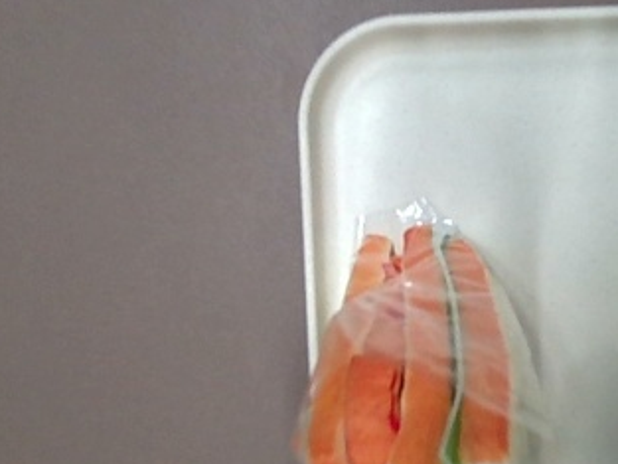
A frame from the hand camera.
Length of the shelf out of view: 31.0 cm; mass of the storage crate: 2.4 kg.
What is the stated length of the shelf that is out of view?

The stated length of the shelf is 31.0 cm.

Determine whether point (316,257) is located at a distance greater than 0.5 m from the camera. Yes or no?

no

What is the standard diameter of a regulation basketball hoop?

18 inches (about 46 cm)

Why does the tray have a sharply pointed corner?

The visible corner is rounded, not pointed.

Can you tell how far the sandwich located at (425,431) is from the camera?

0.170 m

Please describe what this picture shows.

An orange item with a strip of green, resembling a sandwich in clear plastic wrapping, rests on a white tray with a rounded corner, beside a plain greyish-brown surface.

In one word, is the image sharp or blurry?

Blurry

